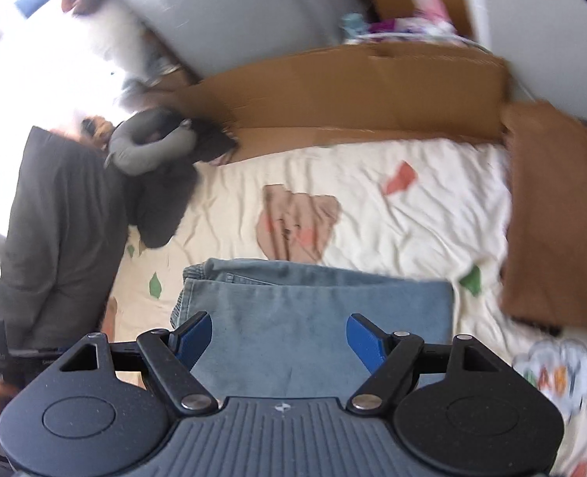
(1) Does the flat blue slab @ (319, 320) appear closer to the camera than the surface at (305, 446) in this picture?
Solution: no
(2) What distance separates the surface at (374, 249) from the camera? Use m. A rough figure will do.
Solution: 0.49 m
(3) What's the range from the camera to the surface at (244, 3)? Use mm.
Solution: 462 mm
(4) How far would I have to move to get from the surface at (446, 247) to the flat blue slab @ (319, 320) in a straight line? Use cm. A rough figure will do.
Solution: 24 cm
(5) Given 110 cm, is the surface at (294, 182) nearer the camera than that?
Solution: yes
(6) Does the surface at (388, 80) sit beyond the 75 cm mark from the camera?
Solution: no
